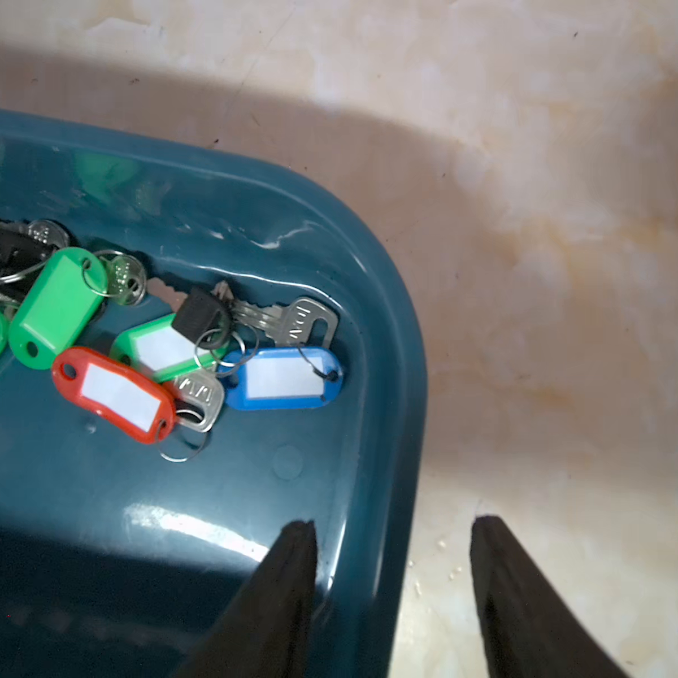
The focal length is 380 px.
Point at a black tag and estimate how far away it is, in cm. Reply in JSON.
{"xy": [203, 314], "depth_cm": 14.1}
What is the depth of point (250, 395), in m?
0.145
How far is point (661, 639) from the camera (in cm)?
14.7
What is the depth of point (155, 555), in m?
0.149
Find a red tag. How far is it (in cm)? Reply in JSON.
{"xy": [98, 382], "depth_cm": 14.4}
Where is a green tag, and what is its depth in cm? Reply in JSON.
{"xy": [60, 304], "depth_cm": 14.3}
